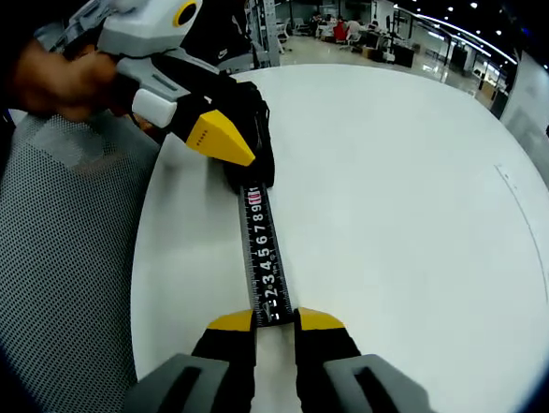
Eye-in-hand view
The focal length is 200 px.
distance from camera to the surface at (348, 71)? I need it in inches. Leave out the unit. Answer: 15.5
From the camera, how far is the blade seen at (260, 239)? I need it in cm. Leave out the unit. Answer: 13.7
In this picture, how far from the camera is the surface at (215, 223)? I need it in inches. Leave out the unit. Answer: 6.7
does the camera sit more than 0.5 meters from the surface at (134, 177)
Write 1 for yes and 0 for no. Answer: 0
